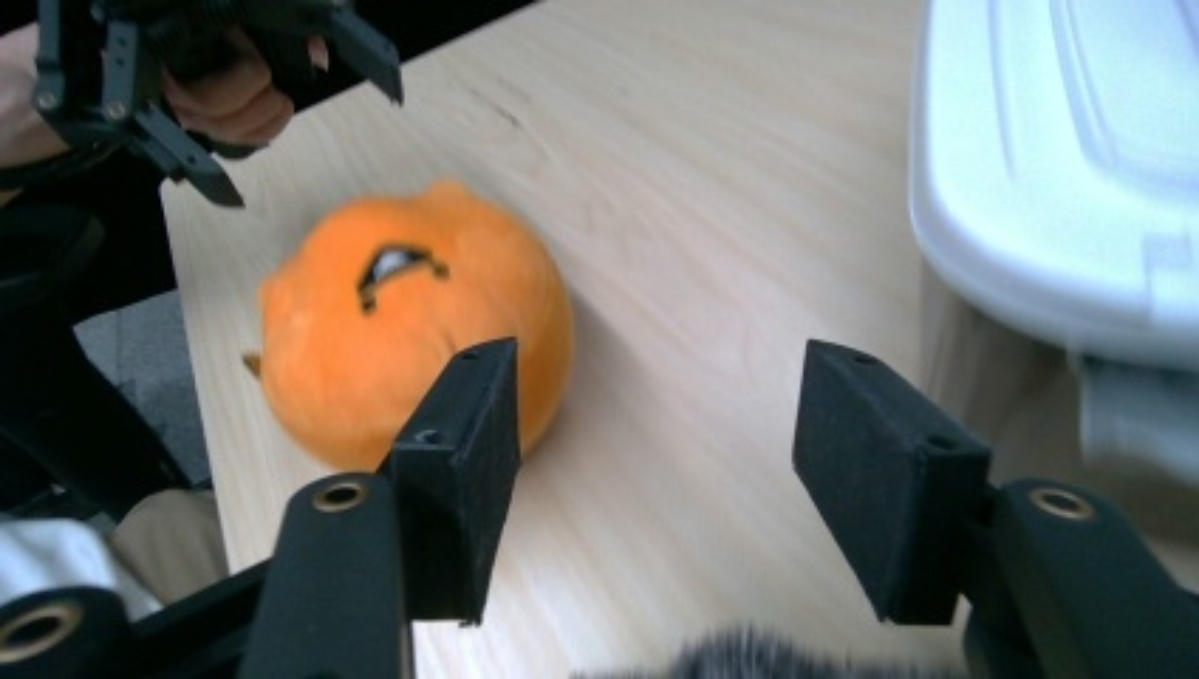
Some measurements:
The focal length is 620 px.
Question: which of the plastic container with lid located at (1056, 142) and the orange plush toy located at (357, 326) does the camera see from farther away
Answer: orange plush toy

